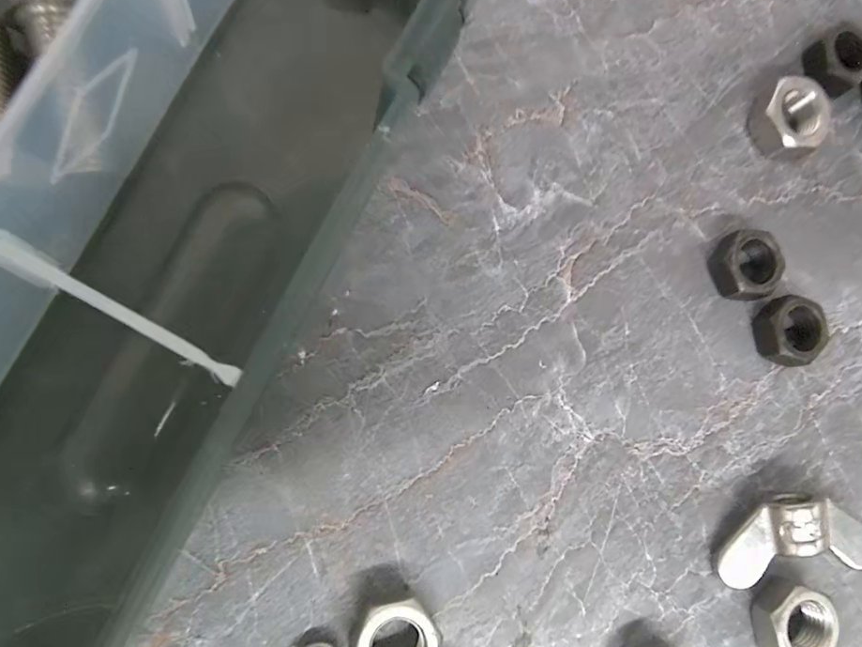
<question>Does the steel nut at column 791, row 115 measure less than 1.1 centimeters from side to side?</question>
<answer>no</answer>
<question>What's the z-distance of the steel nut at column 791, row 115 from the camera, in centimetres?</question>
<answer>23.0</answer>
